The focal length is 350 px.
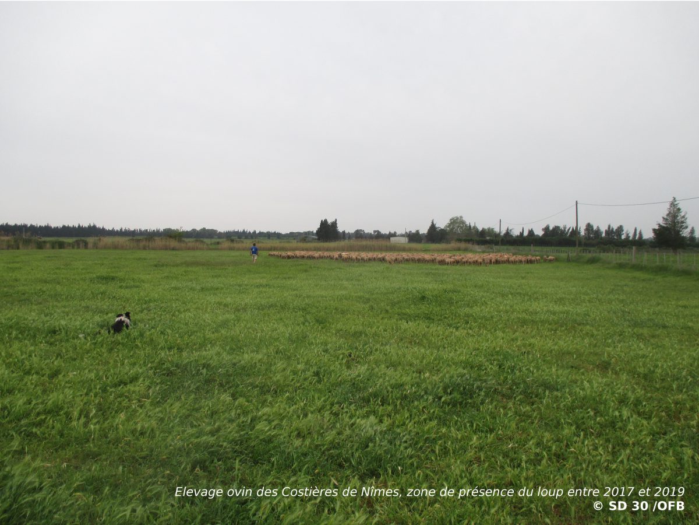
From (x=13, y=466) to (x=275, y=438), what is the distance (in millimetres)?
1547

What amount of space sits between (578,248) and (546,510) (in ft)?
112

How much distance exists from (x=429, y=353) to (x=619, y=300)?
7.64 m

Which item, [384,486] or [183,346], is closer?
[384,486]

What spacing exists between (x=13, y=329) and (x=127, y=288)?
15.8ft

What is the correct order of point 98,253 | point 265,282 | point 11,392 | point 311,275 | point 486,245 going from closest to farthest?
point 11,392 < point 265,282 < point 311,275 < point 98,253 < point 486,245

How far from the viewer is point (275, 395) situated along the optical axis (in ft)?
10.9

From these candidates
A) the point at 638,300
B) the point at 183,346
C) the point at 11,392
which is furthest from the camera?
the point at 638,300

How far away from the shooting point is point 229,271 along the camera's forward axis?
50.1 feet

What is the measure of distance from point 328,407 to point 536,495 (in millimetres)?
1656

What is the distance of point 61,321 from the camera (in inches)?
208

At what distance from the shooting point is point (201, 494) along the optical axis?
82.0 inches

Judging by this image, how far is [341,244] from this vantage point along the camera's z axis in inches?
1708

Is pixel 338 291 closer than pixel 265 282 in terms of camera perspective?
Yes

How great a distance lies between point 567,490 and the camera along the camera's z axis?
2.23m

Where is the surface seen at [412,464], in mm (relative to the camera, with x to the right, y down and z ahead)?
(448, 1426, 2463)

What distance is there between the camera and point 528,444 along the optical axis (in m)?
2.67

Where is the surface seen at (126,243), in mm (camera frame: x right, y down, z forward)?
(-23614, -2001, 36750)

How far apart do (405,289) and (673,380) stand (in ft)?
21.0

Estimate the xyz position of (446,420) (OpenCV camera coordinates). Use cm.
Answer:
(85, 138, 304)

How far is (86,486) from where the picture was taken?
6.63 ft

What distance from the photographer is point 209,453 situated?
2414mm

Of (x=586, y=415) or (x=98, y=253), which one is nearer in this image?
(x=586, y=415)
